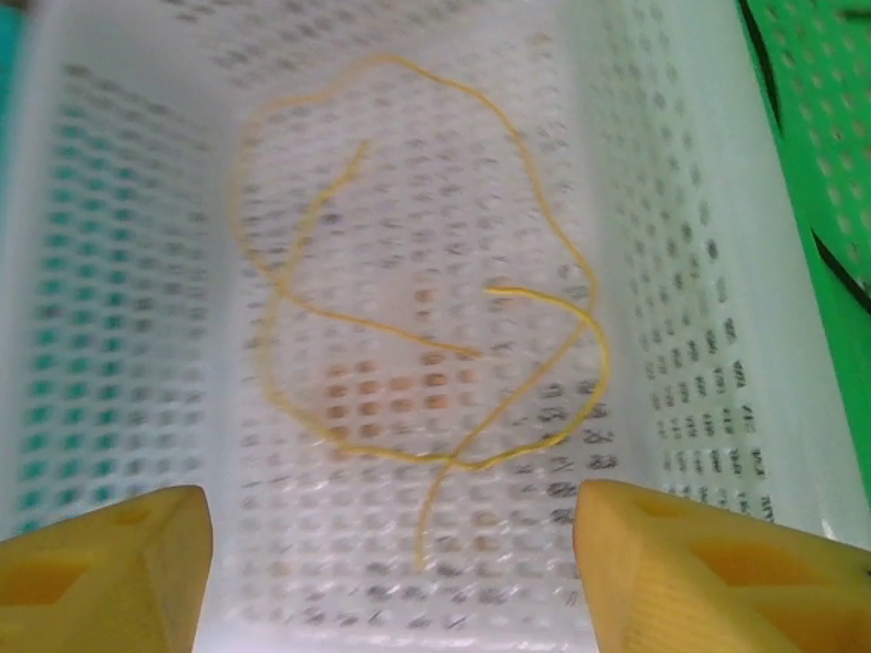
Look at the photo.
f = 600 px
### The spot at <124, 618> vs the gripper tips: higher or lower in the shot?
Lower.

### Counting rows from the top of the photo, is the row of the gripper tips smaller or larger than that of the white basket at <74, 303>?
Larger.

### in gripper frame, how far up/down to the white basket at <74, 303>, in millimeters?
41 mm down.

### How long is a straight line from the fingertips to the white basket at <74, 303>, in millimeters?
Around 208 mm.

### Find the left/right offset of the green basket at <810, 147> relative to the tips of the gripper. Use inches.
6.3 in to the right.

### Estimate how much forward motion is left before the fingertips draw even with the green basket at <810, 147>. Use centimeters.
Around 15.4 cm.

